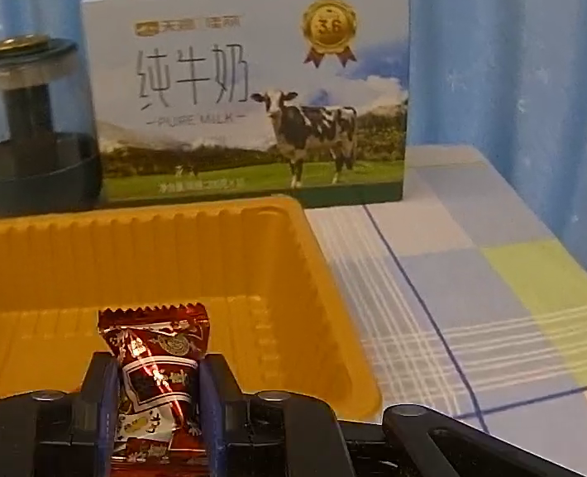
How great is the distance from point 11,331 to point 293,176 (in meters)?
0.277

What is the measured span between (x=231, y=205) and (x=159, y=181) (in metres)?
0.132

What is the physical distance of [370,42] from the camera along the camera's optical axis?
50.5 centimetres

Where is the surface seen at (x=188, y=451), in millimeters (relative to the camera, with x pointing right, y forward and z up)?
(-21, 125, -46)

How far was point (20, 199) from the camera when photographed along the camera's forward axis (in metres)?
0.495

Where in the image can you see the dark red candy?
(156, 383)

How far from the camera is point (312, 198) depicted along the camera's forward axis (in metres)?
0.563

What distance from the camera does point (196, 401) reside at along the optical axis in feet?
0.435

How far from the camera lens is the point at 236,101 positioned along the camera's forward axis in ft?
1.671

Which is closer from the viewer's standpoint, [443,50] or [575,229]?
[443,50]

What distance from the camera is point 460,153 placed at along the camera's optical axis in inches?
27.10

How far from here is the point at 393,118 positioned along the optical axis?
0.540m

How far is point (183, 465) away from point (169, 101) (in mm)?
417

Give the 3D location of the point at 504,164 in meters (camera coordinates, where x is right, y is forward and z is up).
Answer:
(0.271, 0.750, 0.090)

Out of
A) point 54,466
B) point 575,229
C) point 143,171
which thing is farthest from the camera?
point 575,229

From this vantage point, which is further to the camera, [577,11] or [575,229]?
[575,229]

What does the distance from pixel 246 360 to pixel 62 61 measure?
300mm

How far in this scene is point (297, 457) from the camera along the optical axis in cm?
8.1
